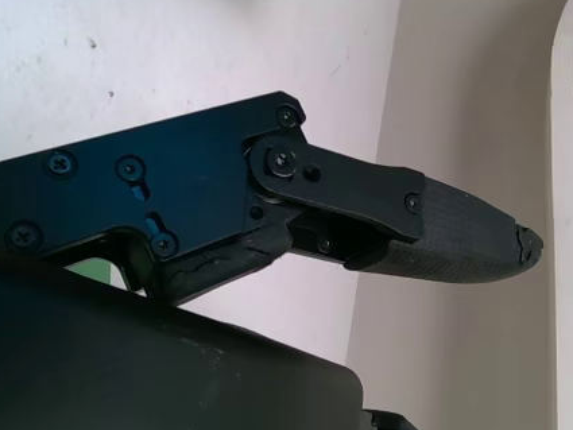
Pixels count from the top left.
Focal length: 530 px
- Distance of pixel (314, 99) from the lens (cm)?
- 56.9 cm, roughly.
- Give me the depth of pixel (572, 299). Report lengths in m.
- Its depth is about 0.607 m.
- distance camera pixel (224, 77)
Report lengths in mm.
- Its depth is about 400 mm.
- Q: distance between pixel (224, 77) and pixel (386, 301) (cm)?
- They're about 42.2 cm apart.
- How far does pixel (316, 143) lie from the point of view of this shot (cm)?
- I'd estimate 57.6 cm.
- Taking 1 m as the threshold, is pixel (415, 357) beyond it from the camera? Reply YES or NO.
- NO
